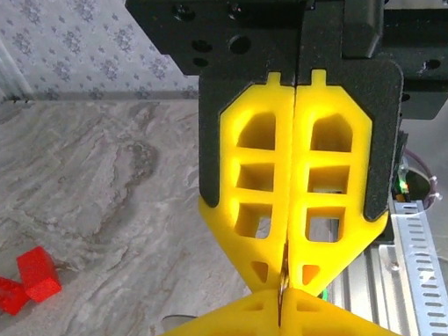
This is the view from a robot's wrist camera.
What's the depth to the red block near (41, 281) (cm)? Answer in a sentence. The red block near (41, 281) sits 39.9 centimeters from the camera.
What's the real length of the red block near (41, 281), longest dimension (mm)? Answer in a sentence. The estimated length of the red block near (41, 281) is 63 millimeters.
